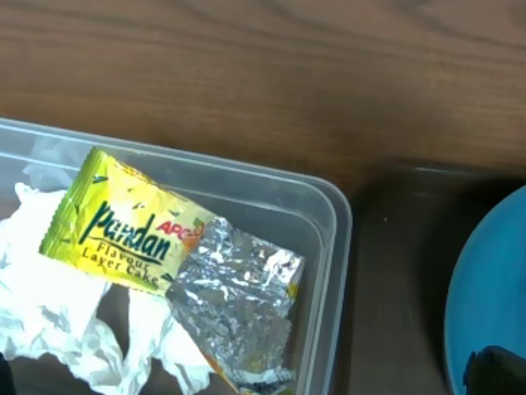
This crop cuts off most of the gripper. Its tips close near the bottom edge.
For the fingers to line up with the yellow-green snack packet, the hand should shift 5.5 cm to the left.
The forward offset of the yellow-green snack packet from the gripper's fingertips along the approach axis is 13.9 cm.
